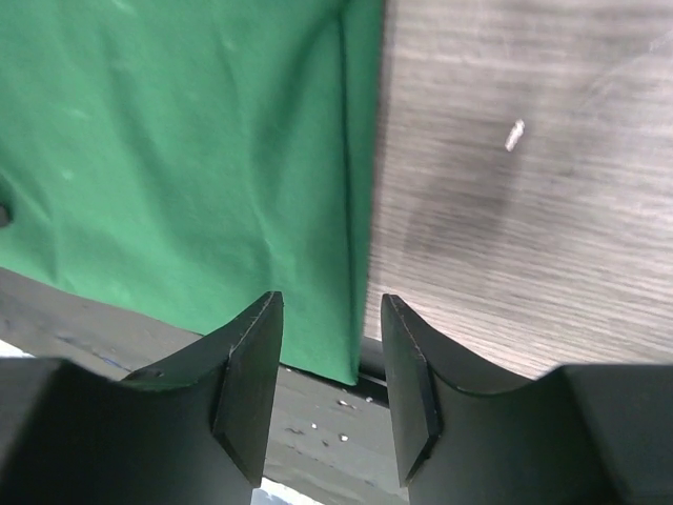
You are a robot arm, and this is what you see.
1. Robot, is the green cloth located at [187, 141] under 5 centimetres from your finger tips? True or false?
False
